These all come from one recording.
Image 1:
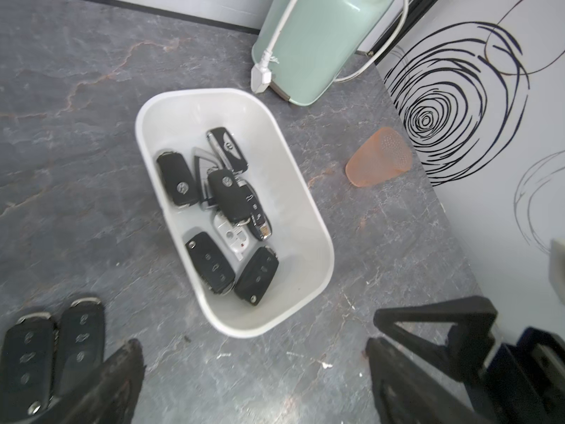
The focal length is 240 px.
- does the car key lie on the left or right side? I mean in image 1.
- left
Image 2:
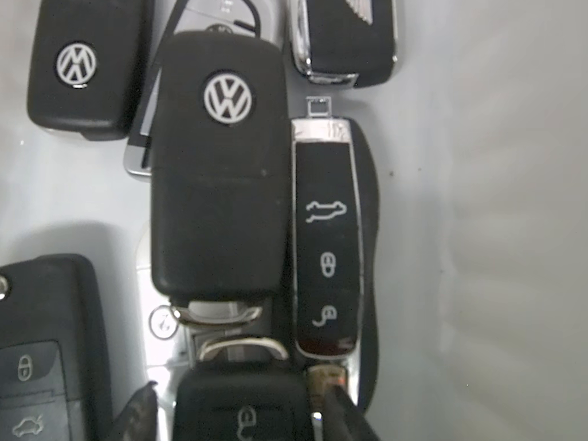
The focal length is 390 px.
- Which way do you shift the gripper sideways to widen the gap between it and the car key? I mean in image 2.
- right
